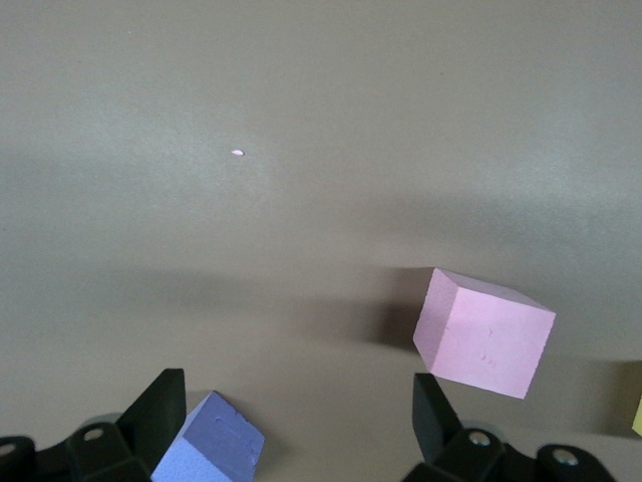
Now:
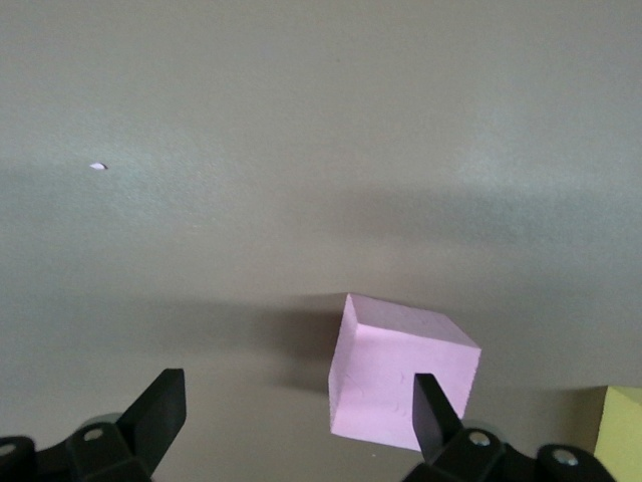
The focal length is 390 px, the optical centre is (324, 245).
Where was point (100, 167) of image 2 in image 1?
[240, 153]
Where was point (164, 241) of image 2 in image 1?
[286, 216]
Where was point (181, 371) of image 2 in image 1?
on the gripper
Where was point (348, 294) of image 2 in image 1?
[435, 268]
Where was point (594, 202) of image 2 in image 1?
out of view
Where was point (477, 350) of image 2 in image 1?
[553, 314]
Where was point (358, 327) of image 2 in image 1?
[459, 290]
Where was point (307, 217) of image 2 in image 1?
[405, 202]
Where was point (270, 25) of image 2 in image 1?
[387, 42]
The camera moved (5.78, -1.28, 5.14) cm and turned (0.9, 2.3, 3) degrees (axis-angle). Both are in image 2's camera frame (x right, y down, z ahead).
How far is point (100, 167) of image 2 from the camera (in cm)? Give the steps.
Match in image 1: (240, 153)
Lens distortion: small
Corrected for the turn = (240, 153) rotated by (-0.9, -2.3, -3) degrees = (219, 164)
Shift in x = 219 - 100 = 119 px
Pixels from centre = 219 - 324 = -105 px
Depth = (focal length * move right - pixels from centre * move ahead) / shift = (390 * 5.78 - (-105) * 5.14) / 119 = (2254.2 - (-539.7)) / 119 = 2793.9 / 119 = 23.5 cm
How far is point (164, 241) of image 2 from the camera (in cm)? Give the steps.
Match in image 1: (286, 216)
Lens distortion: small
Corrected for the turn = (286, 216) rotated by (-0.9, -2.3, -3) degrees = (269, 224)
Shift in x = 269 - 164 = 105 px
Pixels from centre = 269 - 324 = -55 px
Depth = (focal length * move right - pixels from centre * move ahead) / shift = (390 * 5.78 - (-55) * 5.14) / 105 = (2254.2 - (-282.7)) / 105 = 2536.9 / 105 = 24.2 cm
